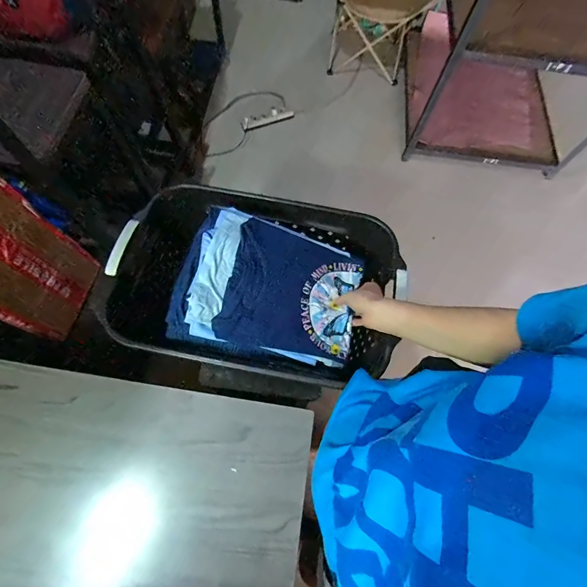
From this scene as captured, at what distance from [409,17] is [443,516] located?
7.909ft

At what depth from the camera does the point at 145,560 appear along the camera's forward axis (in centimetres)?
47.5

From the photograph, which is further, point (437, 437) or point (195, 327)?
point (195, 327)

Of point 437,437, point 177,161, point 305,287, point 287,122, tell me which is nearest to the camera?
point 437,437

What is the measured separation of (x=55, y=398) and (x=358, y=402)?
1.617 feet

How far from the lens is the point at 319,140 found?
1.958 meters

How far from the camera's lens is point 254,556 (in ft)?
1.574

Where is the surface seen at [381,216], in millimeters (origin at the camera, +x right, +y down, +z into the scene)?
(554, -486, 2061)

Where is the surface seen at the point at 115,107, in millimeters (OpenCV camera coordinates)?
(-739, -769, 1360)

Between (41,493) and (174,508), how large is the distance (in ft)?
0.653

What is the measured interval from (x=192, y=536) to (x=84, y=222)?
1077 mm

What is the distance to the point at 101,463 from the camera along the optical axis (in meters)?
0.512

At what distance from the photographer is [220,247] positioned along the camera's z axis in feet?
1.988

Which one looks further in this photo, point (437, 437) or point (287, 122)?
point (287, 122)

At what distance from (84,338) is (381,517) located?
0.751m

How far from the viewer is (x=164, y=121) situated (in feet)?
5.083

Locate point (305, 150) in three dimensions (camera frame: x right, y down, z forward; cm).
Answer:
(7.3, -85.7, 197.0)

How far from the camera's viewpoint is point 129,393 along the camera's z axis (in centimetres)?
55.1

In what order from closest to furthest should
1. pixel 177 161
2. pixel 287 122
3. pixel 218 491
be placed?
pixel 218 491
pixel 177 161
pixel 287 122

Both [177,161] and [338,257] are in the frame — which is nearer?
[338,257]

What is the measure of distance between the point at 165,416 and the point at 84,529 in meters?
0.181

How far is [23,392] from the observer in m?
0.546

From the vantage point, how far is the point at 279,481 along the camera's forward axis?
1.694 ft
